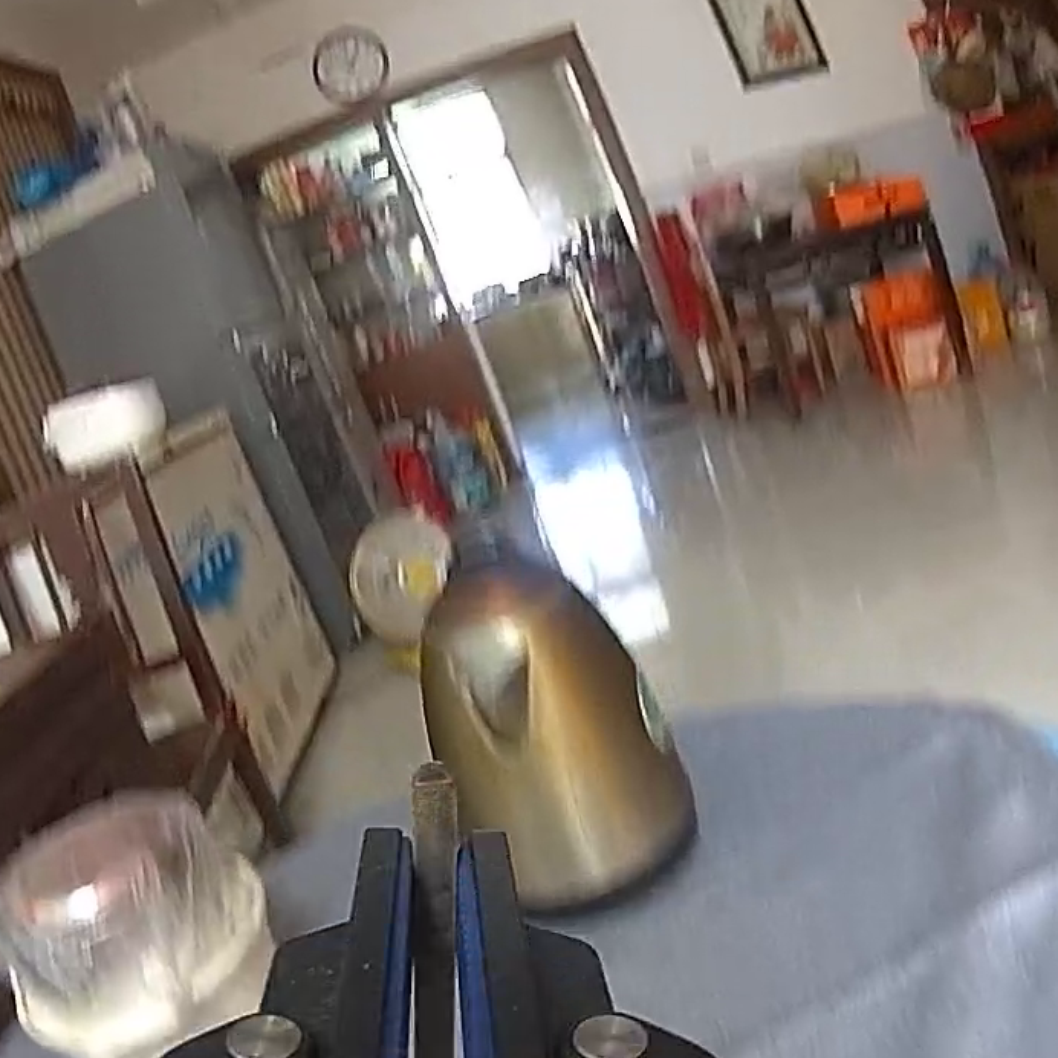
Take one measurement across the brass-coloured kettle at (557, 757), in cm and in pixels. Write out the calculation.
Physical size ≈ 22.0 cm
Edge pixels: (466, 557), (621, 897)
Size in the image = √((621 − 466)² + (897 − 557)²) = 374 px
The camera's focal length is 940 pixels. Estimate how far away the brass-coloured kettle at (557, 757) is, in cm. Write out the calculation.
Depth = focal length × physical size / size in the image = 940 × 22.0 / 374 = 55.3 cm
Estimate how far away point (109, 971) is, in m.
0.470
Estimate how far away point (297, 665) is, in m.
2.543
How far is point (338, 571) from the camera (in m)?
2.954
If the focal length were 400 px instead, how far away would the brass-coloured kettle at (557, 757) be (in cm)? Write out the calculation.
Depth = focal length × physical size / size in the image = 400 × 22.0 / 374 = 23.5 cm
